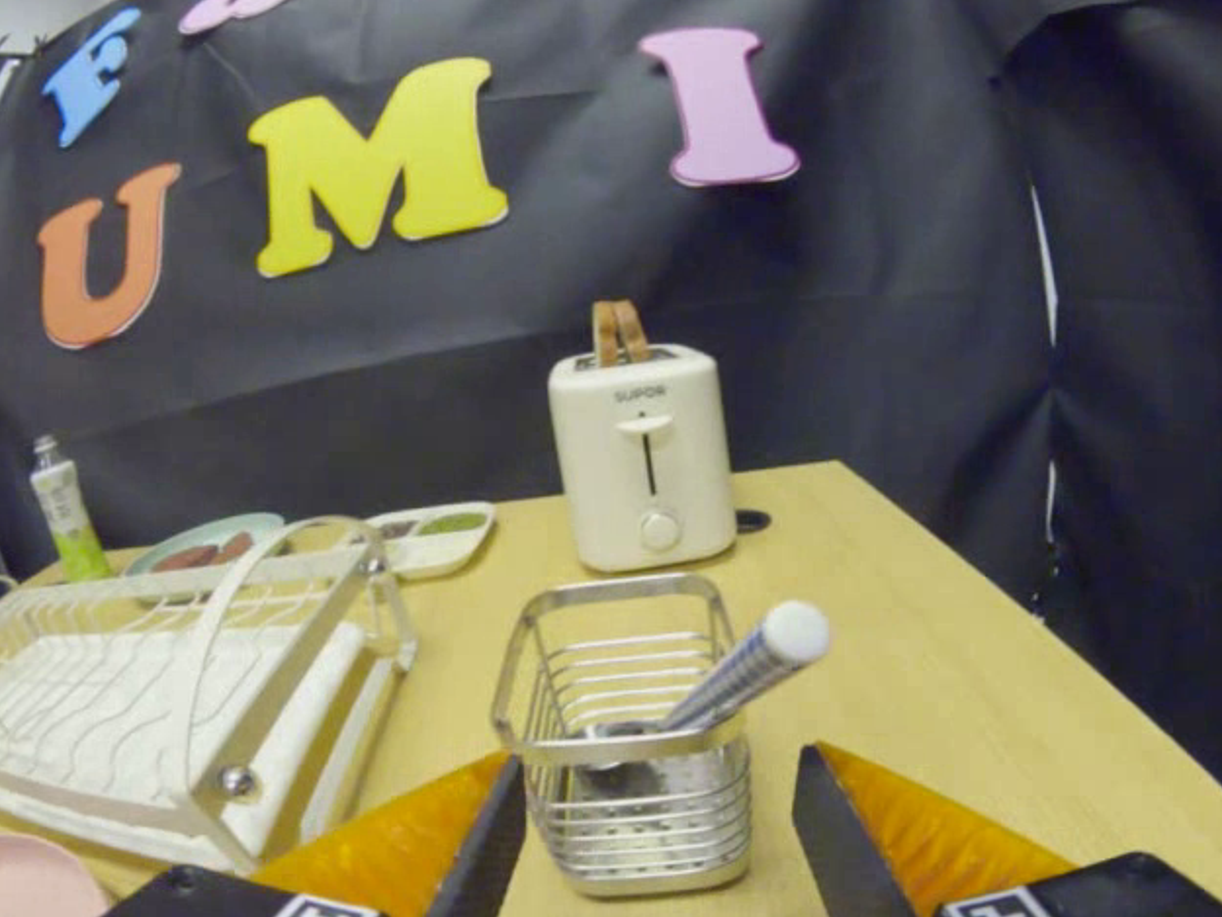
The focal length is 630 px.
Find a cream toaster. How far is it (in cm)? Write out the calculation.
Pixel: (636, 407)
Edges: (561, 469), (725, 444)
Apparent size = √((725 - 561)² + (469 - 444)²) = 166 px
Real size ≈ 11.8 cm
Distance from the camera = focal length × real size / apparent size = 630 × 11.8 / 166 = 44.8 cm
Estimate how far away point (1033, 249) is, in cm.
68.8
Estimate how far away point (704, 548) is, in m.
0.460
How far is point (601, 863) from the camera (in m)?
0.183
